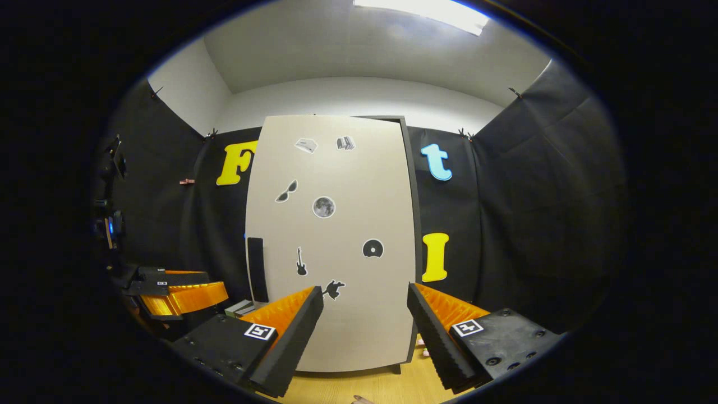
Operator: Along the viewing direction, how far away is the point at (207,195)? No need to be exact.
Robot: approximately 0.77 meters
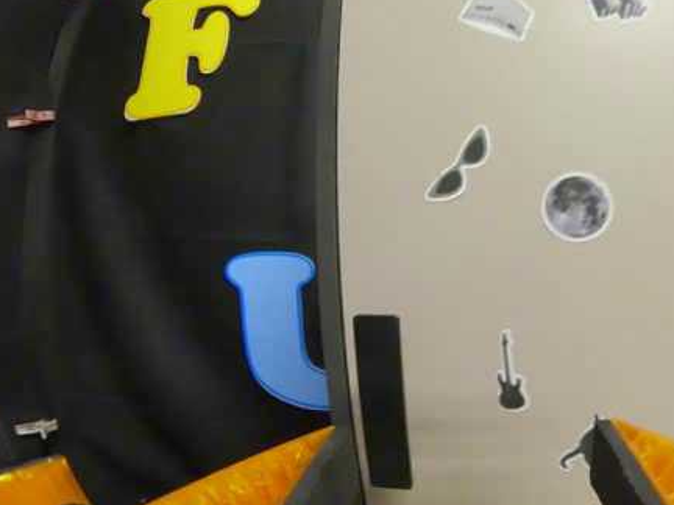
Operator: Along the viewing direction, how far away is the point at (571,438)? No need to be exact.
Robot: approximately 0.28 meters
